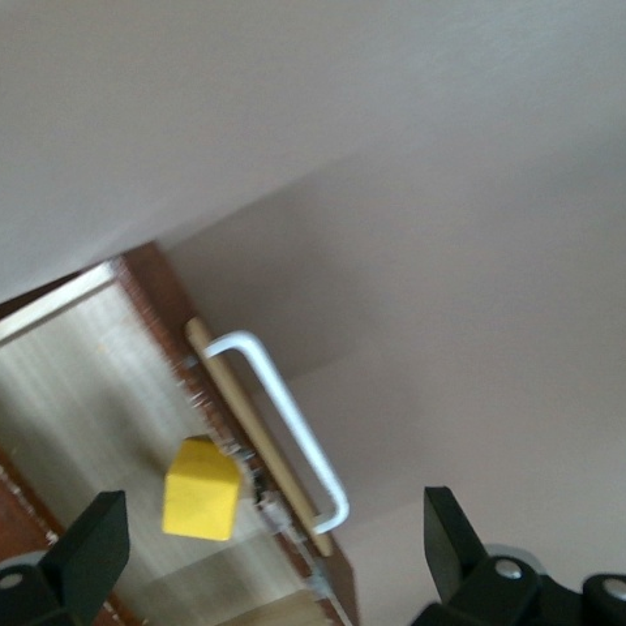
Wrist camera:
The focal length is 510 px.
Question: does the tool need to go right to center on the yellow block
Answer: No.

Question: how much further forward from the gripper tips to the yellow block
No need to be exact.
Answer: The along-axis distance from the fingertips to the yellow block works out to 17 cm.

